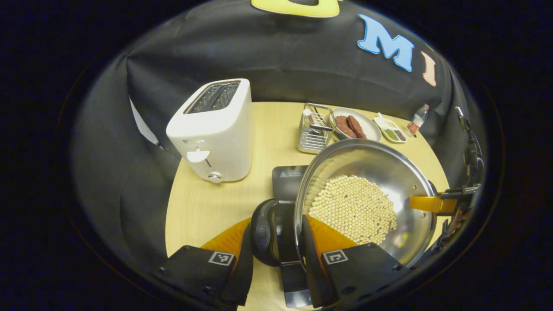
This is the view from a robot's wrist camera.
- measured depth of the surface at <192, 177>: 30 centimeters.
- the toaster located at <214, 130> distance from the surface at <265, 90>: 40 centimeters.
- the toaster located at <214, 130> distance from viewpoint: 17 centimeters.
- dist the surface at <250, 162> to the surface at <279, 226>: 18 centimeters.
